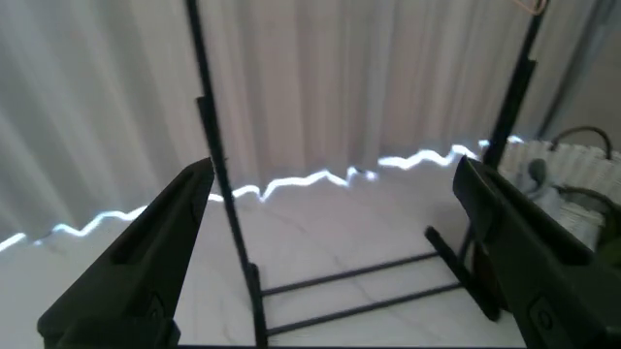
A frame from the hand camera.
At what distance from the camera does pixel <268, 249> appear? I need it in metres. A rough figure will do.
It's about 1.23 metres away.
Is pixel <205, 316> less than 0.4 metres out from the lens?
No
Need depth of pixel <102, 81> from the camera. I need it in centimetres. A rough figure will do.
About 107 centimetres.
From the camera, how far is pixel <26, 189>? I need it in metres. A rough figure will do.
I'd say 1.18 metres.
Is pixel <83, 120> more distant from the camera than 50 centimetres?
Yes
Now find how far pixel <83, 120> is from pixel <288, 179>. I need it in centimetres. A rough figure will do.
roughly 86 centimetres
